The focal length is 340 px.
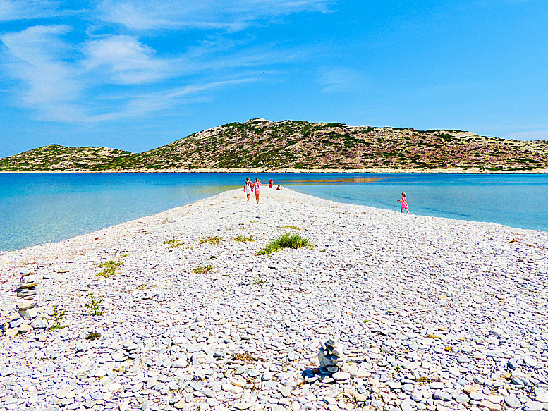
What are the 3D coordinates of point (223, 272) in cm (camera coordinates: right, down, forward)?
(-190, 256, 1306)

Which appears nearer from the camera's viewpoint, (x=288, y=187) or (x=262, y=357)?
(x=262, y=357)

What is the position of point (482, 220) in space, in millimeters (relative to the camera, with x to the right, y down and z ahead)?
(17907, 1290, 29117)

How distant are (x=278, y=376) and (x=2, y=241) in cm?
2561

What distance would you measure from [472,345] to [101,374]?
7967 mm

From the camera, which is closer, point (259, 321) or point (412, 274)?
point (259, 321)

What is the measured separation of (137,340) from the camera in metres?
8.29

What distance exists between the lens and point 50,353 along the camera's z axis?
787cm

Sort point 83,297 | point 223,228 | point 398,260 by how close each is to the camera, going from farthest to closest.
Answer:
point 223,228
point 398,260
point 83,297

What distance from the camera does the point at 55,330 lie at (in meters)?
8.87

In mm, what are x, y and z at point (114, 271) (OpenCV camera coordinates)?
(-6212, 2595, 13436)

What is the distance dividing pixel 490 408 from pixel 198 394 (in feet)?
16.7

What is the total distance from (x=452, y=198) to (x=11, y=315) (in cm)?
5104

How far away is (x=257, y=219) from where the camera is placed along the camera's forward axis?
76.3 ft

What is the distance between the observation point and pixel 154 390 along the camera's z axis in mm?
6494

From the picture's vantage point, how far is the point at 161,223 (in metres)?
25.7

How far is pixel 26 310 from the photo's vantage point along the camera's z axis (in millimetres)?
9711

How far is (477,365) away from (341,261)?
722cm

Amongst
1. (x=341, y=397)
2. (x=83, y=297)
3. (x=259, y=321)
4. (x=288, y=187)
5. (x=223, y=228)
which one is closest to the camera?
(x=341, y=397)

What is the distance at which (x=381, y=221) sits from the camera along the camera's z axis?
23137 mm

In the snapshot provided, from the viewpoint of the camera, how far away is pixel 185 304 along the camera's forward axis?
33.7 feet

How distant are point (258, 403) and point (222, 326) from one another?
10.1 ft

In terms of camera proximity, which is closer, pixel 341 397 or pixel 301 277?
pixel 341 397
